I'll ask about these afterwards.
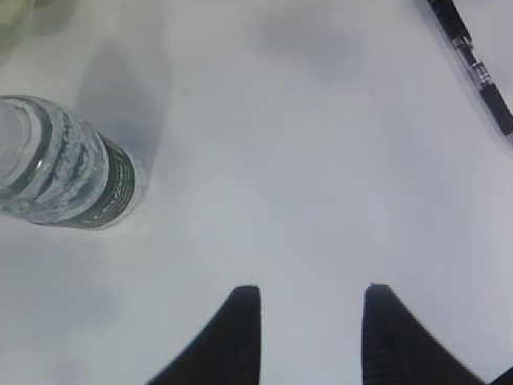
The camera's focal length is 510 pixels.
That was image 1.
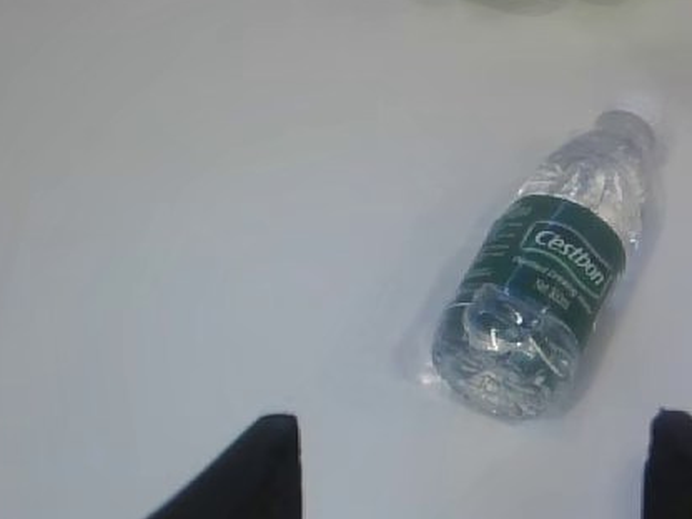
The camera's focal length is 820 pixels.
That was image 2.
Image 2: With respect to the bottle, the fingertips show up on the left side of the frame.
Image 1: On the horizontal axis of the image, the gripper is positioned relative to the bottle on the right.
